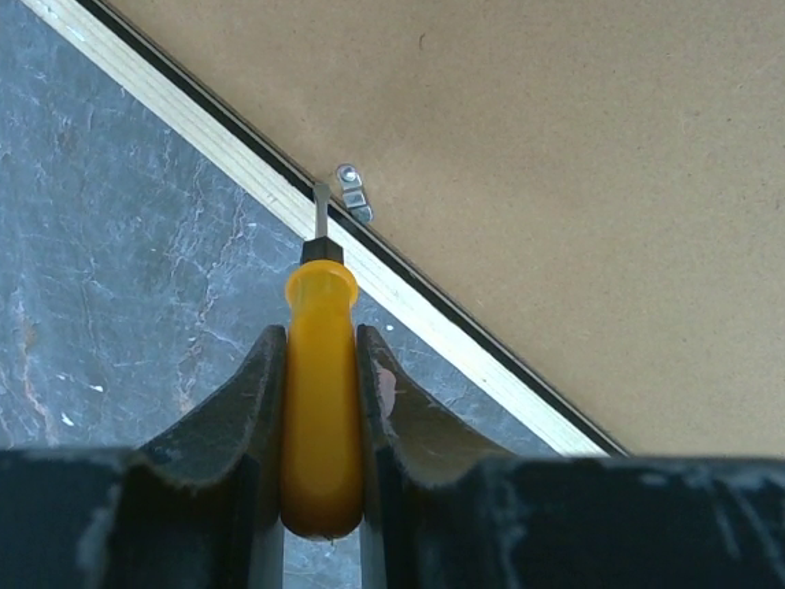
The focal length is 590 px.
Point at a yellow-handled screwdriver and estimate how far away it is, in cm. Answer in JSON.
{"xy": [324, 414], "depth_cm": 10.9}
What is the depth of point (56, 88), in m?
0.24
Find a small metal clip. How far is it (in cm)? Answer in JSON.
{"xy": [356, 202], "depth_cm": 21.7}
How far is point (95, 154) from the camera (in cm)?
25.1
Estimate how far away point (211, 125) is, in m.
0.21
